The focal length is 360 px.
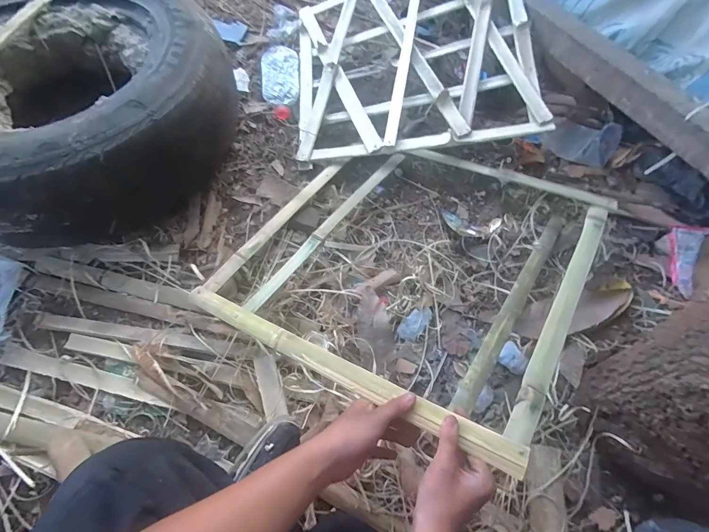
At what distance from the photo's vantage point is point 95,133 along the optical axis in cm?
51.6

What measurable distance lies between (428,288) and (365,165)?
0.328 m

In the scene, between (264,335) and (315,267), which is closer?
(264,335)

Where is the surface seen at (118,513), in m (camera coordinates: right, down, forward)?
(-0.200, 0.210, 0.308)

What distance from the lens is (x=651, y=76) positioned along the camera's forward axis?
0.637m

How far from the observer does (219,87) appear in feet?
2.125

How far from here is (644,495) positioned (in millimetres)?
503

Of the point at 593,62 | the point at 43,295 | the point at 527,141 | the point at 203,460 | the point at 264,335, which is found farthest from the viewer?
the point at 527,141

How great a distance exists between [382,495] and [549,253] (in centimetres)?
49.7

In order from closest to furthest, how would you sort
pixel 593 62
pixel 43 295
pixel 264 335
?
pixel 264 335 < pixel 43 295 < pixel 593 62

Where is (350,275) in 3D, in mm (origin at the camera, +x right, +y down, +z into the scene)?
(-7, 16, 642)

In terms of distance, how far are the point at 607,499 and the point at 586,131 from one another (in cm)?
72.3

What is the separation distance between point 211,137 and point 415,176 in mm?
412

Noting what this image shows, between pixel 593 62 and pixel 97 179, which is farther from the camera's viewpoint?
pixel 593 62

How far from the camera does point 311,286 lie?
616 millimetres

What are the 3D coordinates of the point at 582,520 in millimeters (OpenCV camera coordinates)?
(310, 347, 495)

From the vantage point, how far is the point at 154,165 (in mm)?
576

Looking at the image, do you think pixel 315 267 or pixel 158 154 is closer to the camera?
pixel 158 154

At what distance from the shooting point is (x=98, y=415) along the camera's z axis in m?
0.535

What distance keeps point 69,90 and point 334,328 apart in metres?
0.728

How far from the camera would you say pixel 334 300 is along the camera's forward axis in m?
0.624

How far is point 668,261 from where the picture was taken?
660 millimetres

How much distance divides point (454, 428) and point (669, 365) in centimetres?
25.0
